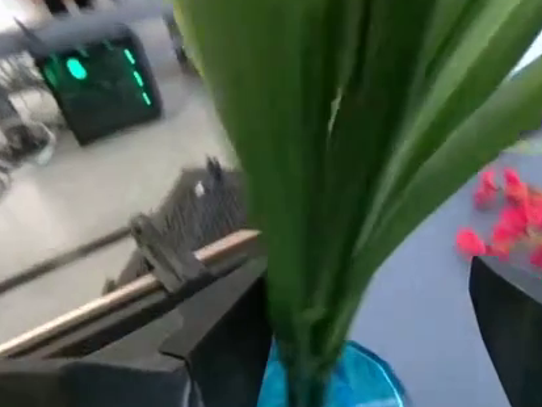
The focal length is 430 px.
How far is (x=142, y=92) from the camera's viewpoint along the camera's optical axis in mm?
2338

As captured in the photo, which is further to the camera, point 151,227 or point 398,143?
point 151,227

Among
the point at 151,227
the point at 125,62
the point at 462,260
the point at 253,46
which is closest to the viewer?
the point at 253,46

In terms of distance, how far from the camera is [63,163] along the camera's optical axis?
221.7 centimetres

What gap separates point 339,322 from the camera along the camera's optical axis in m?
0.087

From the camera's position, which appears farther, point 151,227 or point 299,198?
point 151,227

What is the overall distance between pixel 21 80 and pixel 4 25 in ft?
0.869

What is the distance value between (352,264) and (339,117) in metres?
0.029

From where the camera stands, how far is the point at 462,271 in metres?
0.249

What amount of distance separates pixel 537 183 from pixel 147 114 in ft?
7.566

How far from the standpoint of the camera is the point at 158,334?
69mm

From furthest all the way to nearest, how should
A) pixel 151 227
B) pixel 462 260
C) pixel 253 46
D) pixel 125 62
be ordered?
pixel 125 62, pixel 151 227, pixel 462 260, pixel 253 46

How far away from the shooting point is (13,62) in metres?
2.300

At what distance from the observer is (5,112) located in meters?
2.408

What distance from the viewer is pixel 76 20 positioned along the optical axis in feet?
7.351

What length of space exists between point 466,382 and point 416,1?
19.7 cm

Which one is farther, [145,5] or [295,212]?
[145,5]

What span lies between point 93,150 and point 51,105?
0.484 m

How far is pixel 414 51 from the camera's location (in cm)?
6.1

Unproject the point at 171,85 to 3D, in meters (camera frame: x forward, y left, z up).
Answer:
(2.728, 0.600, 0.723)

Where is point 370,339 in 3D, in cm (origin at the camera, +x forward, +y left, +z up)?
(22.8, -5.5, -7.5)

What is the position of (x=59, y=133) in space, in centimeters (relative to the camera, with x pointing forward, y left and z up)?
(248.8, 113.0, 38.2)
